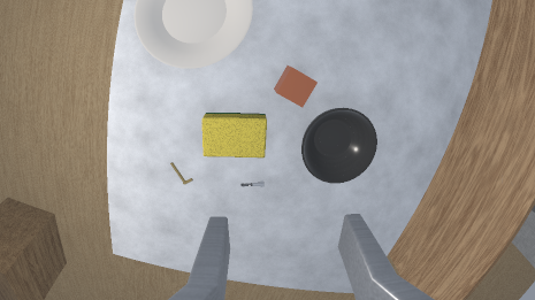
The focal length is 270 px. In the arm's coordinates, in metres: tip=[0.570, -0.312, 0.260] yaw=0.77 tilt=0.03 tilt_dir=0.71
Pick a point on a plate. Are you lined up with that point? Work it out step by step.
Plate: at (193, 12)
Where the gripper would land: (257, 93)
Error right in the picture ≈ -0.083 m
Error up in the picture ≈ 0.120 m
Picture right, in the arm's axes = (cos(yaw), sin(yaw)) = (cos(0.77), sin(0.77)) = (0.718, 0.696)
Picture up, in the arm's axes = (-sin(yaw), cos(yaw)) = (-0.696, 0.718)
Move = error right × picture right + error up × picture up = -0.083 × (0.718, 0.696) + 0.120 × (-0.696, 0.718) = (-0.143, 0.028) m
Target = tip + move = (0.570, -0.312) + (-0.143, 0.028) = (0.427, -0.284) m
Distance to move = √((-0.143)² + 0.028²) = 0.146 m
Lined up (within 0.02 m)? 0.146 ≥ 0.02, so no
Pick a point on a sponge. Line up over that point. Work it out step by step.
Sponge: at (234, 135)
Where the gripper would land: (257, 93)
Error right in the picture ≈ -0.033 m
Error up in the picture ≈ -0.051 m
Picture right, in the arm's axes = (cos(yaw), sin(yaw)) = (cos(0.77), sin(0.77)) = (0.718, 0.696)
Picture up, in the arm's axes = (-sin(yaw), cos(yaw)) = (-0.696, 0.718)
Move = error right × picture right + error up × picture up = -0.033 × (0.718, 0.696) + (-0.051) × (-0.696, 0.718) = (0.012, -0.060) m
Target = tip + move = (0.570, -0.312) + (0.012, -0.060) = (0.582, -0.372) m
Distance to move = √(0.012² + (-0.060)²) = 0.061 m
Lined up to begin with (within 0.02 m)? 0.061 ≥ 0.02, so no
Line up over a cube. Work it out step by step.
Cube: at (295, 86)
Where the gripper would land: (257, 93)
Error right in the picture ≈ 0.046 m
Error up in the picture ≈ 0.015 m
Picture right, in the arm's axes = (cos(yaw), sin(yaw)) = (cos(0.77), sin(0.77)) = (0.718, 0.696)
Picture up, in the arm's axes = (-sin(yaw), cos(yaw)) = (-0.696, 0.718)
Move = error right × picture right + error up × picture up = 0.046 × (0.718, 0.696) + 0.015 × (-0.696, 0.718) = (0.023, 0.043) m
Target = tip + move = (0.570, -0.312) + (0.023, 0.043) = (0.593, -0.269) m
Distance to move = √(0.023² + 0.043²) = 0.049 m
Lined up to begin with (within 0.02 m)? 0.049 ≥ 0.02, so no
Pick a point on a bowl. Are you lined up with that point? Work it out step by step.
Bowl: at (338, 145)
Where the gripper would land: (257, 93)
Error right in the picture ≈ 0.125 m
Error up in the picture ≈ -0.078 m
Picture right, in the arm's axes = (cos(yaw), sin(yaw)) = (cos(0.77), sin(0.77)) = (0.718, 0.696)
Picture up, in the arm's axes = (-sin(yaw), cos(yaw)) = (-0.696, 0.718)
Move = error right × picture right + error up × picture up = 0.125 × (0.718, 0.696) + (-0.078) × (-0.696, 0.718) = (0.144, 0.031) m
Target = tip + move = (0.570, -0.312) + (0.144, 0.031) = (0.714, -0.281) m
Distance to move = √(0.144² + 0.031²) = 0.147 m
Lined up (within 0.02 m)? 0.147 ≥ 0.02, so no
